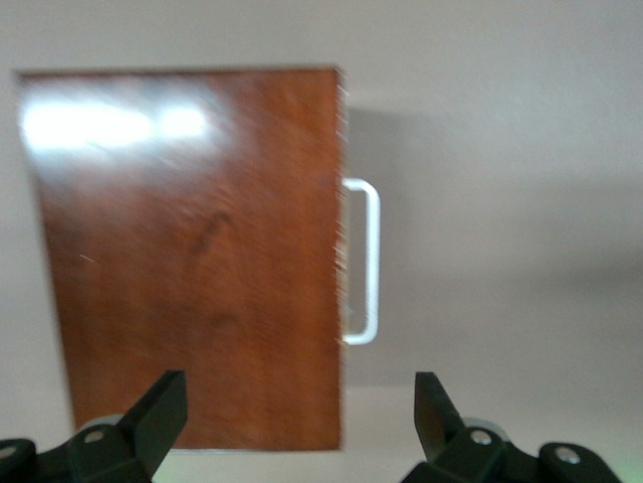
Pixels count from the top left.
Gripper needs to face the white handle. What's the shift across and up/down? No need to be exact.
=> Adjust 47 mm to the right and 114 mm up.
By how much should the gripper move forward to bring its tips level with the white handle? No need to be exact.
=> Something like 373 mm.
